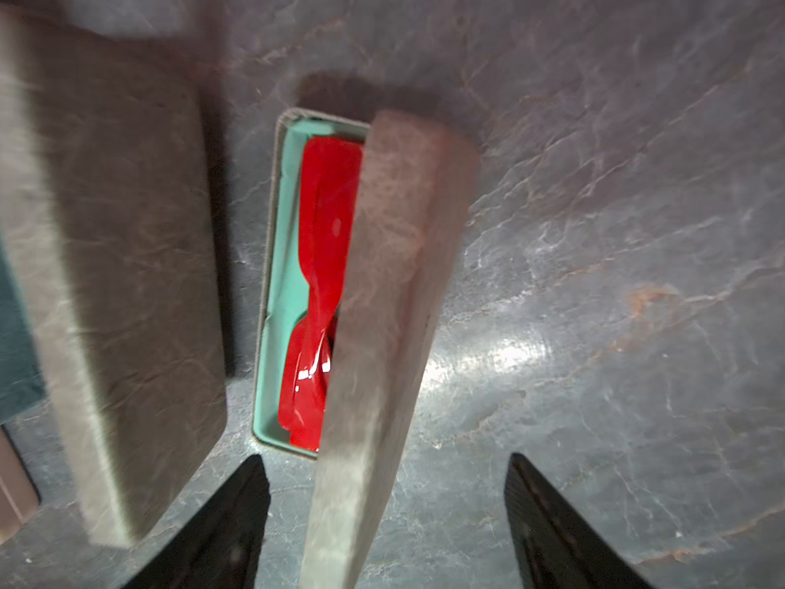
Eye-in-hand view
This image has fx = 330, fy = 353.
What's the offset between my fingertips and the lid at (378,332), per axis of my own frame (cm)?
Answer: 0.2 cm left, 4.2 cm up and 0.7 cm forward
